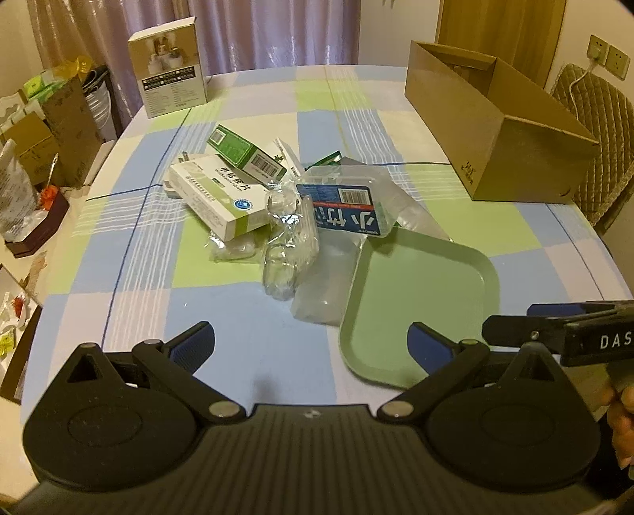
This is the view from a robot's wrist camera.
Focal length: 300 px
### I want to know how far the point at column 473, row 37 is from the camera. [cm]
Around 58.5 centimetres.

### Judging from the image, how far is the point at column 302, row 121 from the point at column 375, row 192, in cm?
Around 30.2 centimetres.

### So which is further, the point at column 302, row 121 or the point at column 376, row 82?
The point at column 376, row 82.

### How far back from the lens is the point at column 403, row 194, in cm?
Around 29.3 centimetres.

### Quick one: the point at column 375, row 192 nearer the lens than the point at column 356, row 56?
Yes.

